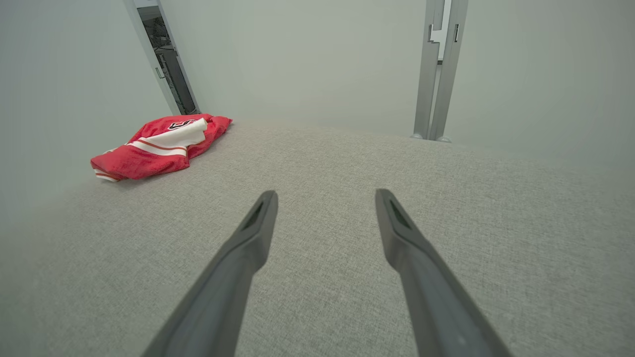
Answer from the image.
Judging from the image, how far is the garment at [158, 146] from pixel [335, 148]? 260 millimeters
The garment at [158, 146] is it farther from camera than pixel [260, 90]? nope
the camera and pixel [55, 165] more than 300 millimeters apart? yep
